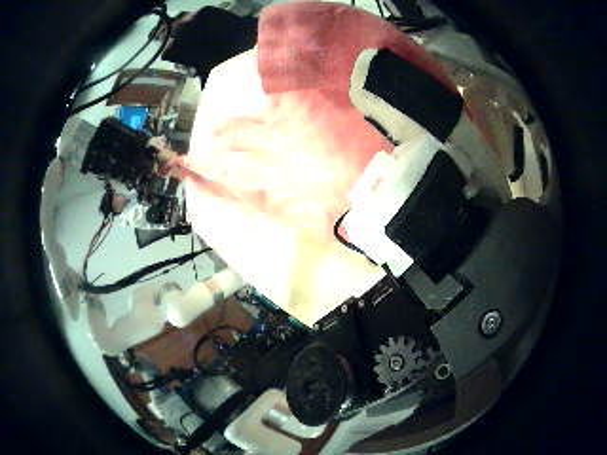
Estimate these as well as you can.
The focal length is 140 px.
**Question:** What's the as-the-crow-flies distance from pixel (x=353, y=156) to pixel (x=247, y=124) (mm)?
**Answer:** 272 millimeters

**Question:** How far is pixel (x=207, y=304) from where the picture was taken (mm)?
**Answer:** 370 millimeters

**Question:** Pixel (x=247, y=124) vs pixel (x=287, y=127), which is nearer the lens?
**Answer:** Pixel (x=287, y=127)

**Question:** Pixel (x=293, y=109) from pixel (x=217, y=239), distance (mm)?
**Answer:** 487 millimeters

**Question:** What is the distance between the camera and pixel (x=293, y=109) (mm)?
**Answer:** 232 millimeters

